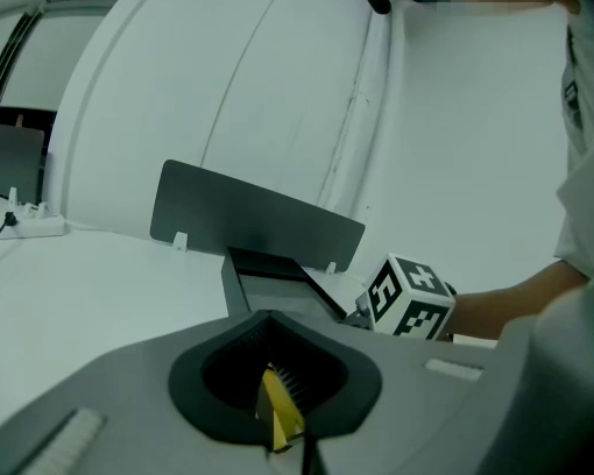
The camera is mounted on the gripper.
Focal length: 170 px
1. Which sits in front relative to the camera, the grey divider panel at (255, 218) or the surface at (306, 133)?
grey divider panel at (255, 218)
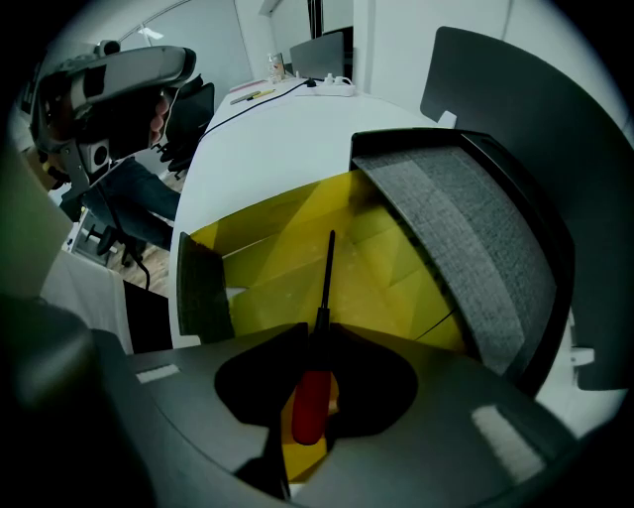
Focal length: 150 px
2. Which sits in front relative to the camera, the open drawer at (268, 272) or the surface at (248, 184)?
open drawer at (268, 272)
